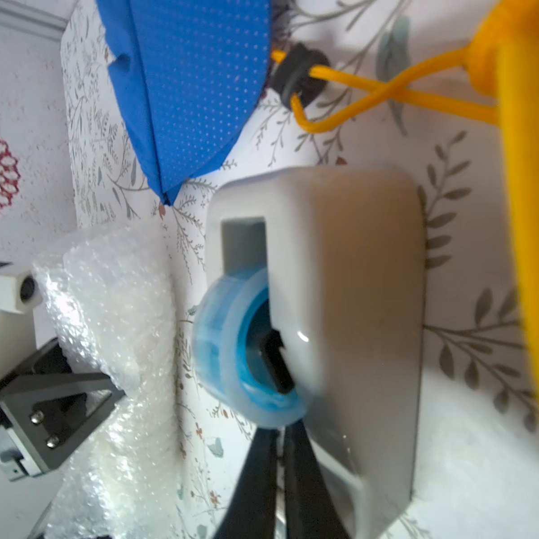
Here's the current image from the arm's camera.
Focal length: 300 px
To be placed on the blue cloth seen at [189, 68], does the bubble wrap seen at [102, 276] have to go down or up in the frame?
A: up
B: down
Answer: A
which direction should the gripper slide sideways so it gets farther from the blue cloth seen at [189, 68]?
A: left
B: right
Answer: B
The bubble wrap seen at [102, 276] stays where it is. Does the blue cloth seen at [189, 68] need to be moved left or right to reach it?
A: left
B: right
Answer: A
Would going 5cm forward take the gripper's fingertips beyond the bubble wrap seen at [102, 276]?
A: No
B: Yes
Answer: A
